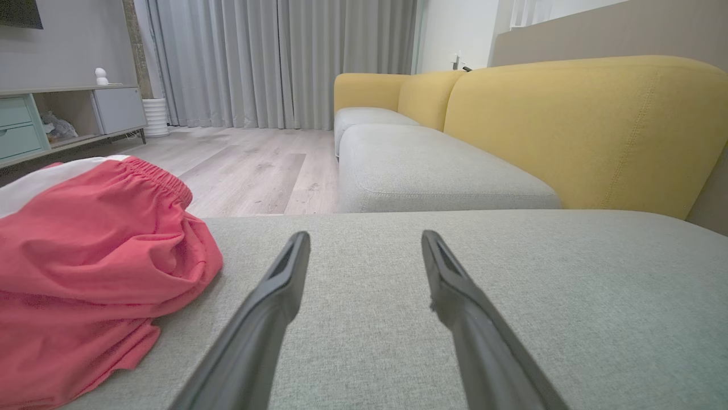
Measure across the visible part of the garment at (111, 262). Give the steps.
True size ~ 16.2 cm
Opposite edges: (111, 155), (111, 373)
Size in pixels = 373 - 155 = 218 px
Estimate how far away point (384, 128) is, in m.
1.372
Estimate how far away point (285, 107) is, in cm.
342.1
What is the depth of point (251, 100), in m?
3.344
